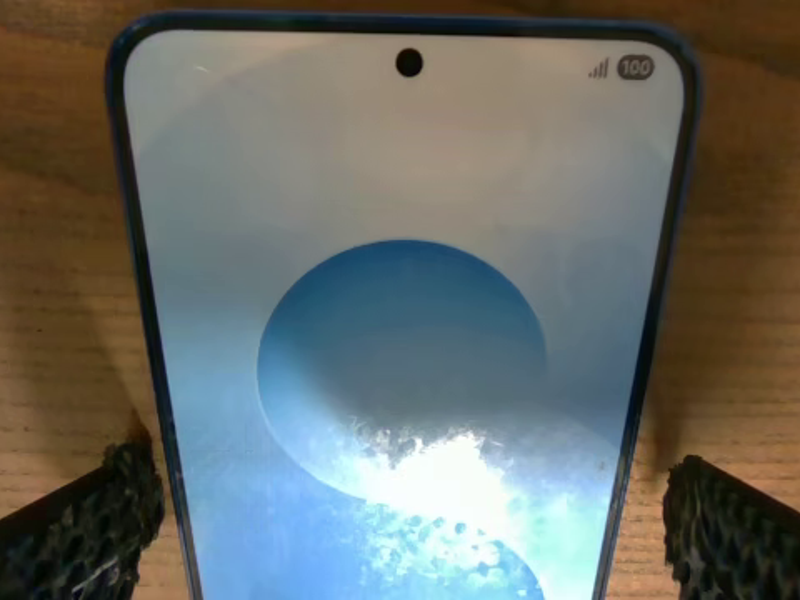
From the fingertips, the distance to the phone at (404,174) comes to 2.1 in.
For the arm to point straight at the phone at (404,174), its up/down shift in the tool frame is 2.1 in up.
